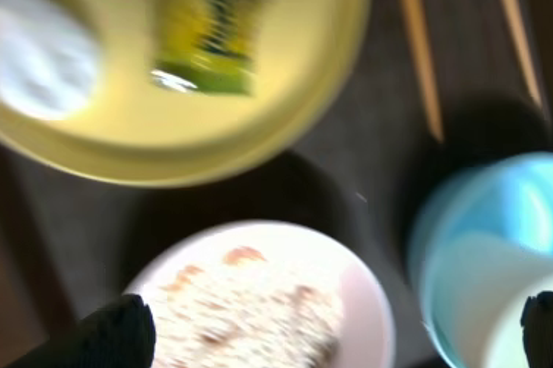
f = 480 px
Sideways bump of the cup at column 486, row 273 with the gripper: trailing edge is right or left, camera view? left
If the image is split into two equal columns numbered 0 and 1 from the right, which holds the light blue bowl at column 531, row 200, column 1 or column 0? column 0
